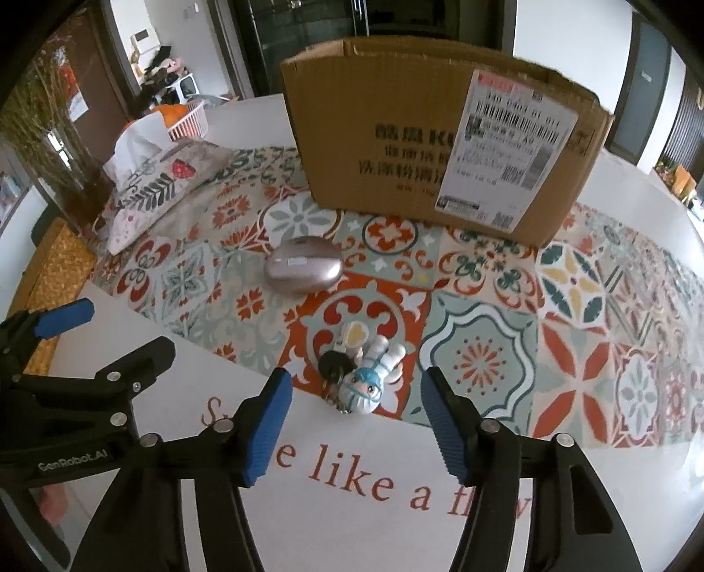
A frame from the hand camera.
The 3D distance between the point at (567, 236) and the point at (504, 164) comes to 5.6 inches.
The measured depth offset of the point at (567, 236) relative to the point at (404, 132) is 2.4 inches.
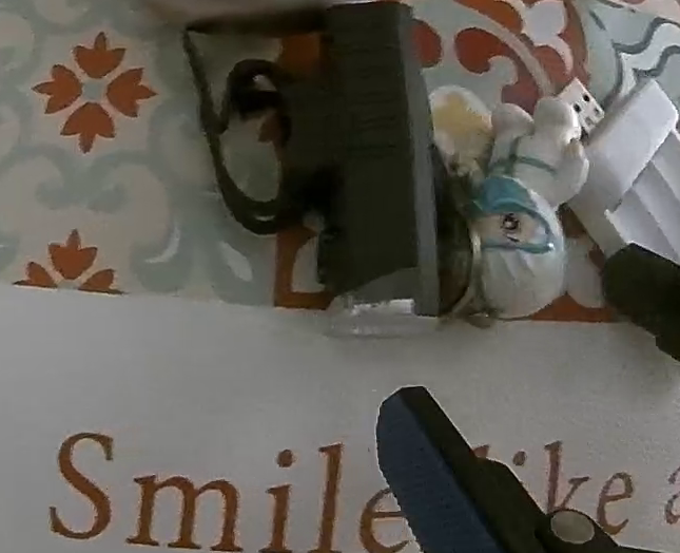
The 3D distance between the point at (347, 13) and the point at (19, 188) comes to 3.4 inches.
